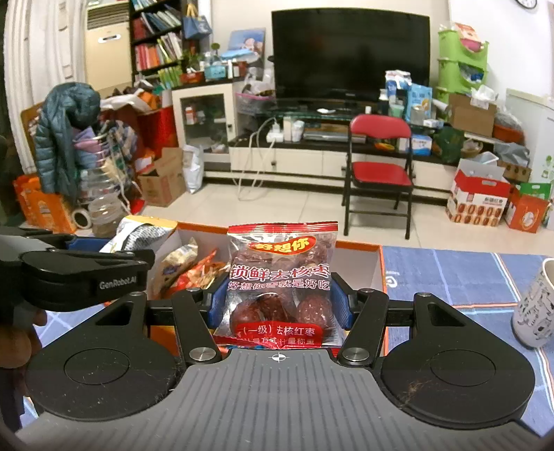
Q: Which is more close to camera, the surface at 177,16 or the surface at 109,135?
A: The surface at 109,135
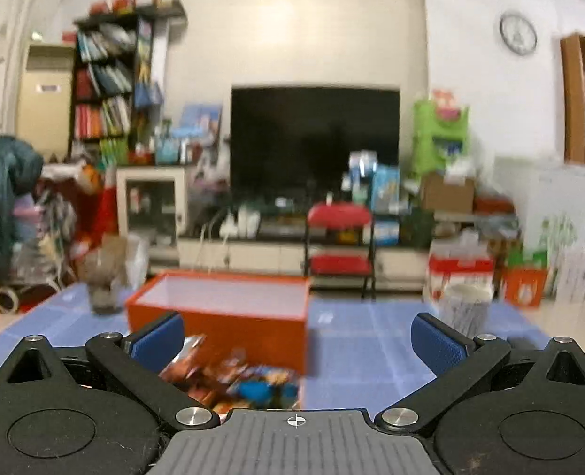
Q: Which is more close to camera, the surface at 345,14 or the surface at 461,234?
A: The surface at 461,234
